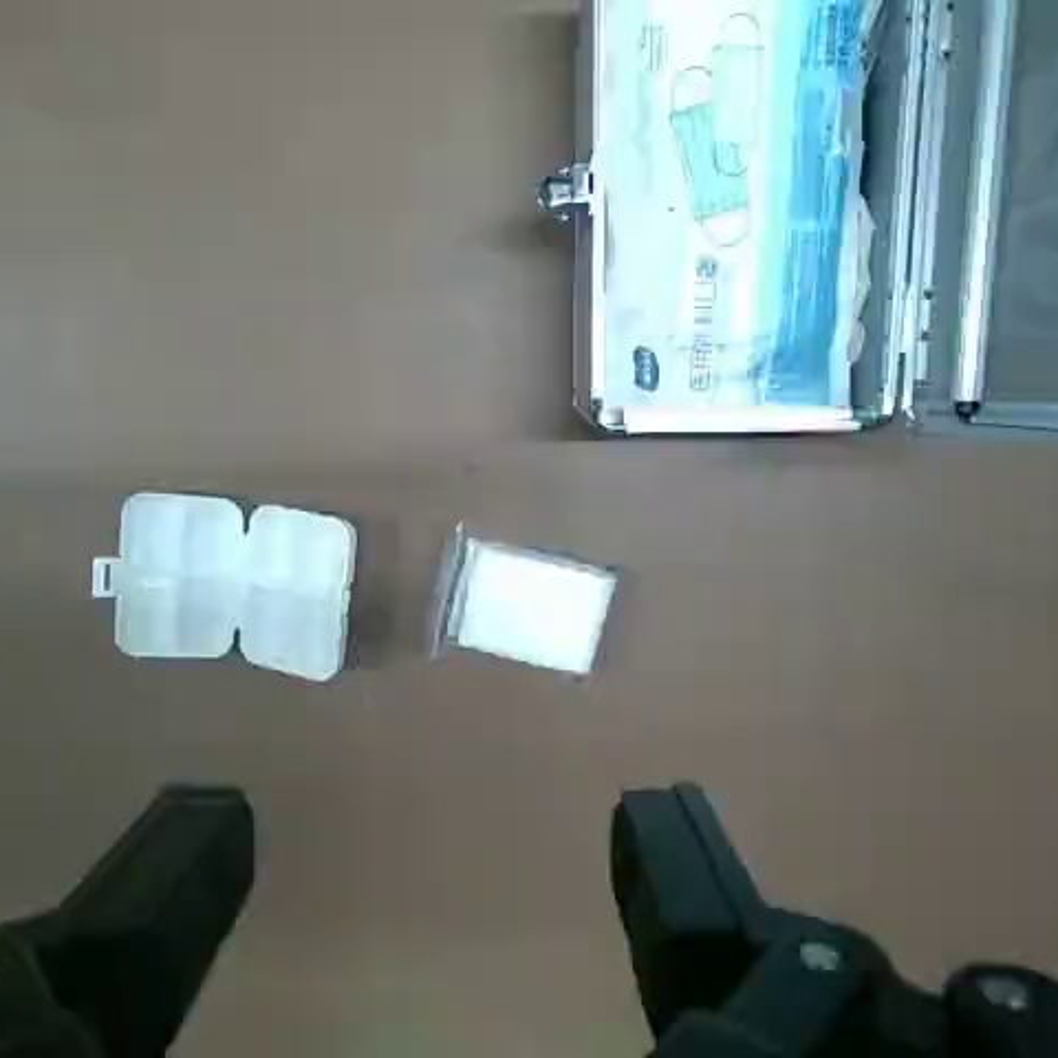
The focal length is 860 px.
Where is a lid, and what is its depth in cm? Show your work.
Location: (197, 583)
Endpoints: (93, 565), (346, 599)
Span in pixels = √((346 − 93)² + (599 − 565)²) = 255 px
Actual span ≈ 16.6 cm
Depth = focal length × actual span ÷ span in pixels = 860 × 16.6 ÷ 255 = 56.0 cm
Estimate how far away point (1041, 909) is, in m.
0.621
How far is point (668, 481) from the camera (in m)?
0.568
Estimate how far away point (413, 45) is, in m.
0.523
